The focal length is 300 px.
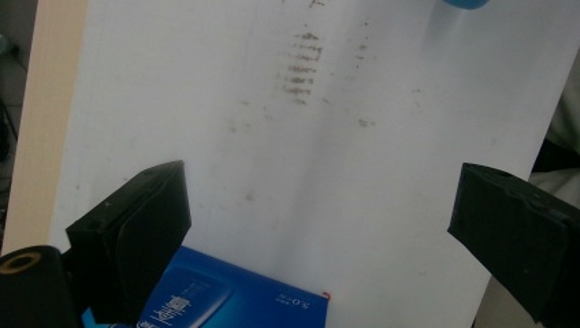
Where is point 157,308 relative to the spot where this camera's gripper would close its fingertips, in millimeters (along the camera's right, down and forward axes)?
(-114, 107, 120)

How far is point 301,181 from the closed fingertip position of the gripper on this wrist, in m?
0.201

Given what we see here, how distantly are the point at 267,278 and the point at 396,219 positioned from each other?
152mm

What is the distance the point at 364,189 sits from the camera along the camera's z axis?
0.303 m

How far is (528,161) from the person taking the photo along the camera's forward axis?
0.276 m

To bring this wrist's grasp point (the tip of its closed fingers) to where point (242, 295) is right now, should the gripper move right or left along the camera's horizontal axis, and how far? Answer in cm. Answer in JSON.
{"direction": "left", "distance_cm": 5.5}

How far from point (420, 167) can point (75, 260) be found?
0.949ft

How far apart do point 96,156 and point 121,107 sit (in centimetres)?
6.9

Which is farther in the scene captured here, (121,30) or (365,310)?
(121,30)

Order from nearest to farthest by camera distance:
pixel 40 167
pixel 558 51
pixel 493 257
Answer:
pixel 493 257
pixel 558 51
pixel 40 167

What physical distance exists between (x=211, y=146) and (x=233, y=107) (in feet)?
0.165

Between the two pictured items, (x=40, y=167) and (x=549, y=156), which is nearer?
(x=40, y=167)

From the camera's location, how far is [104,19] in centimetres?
34.2

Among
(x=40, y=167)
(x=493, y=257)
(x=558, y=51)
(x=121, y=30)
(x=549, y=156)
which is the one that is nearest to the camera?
(x=493, y=257)

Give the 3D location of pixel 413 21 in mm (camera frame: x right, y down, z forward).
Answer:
(118, -137, 283)

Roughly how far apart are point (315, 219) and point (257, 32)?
20.6cm

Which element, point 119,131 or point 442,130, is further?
point 119,131

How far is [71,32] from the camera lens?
355 mm

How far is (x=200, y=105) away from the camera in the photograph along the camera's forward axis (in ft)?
1.078

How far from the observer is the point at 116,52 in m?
0.342

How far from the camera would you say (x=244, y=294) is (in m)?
0.285

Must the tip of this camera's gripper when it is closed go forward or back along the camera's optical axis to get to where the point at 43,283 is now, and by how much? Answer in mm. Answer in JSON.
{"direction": "back", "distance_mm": 60}

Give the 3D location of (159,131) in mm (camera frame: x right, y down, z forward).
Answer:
(-150, -37, 340)

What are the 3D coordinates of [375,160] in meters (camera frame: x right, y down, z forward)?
(0.086, -0.004, 0.299)

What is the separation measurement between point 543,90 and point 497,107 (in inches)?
1.59

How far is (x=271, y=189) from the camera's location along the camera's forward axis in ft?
1.053

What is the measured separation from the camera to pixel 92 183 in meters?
0.362
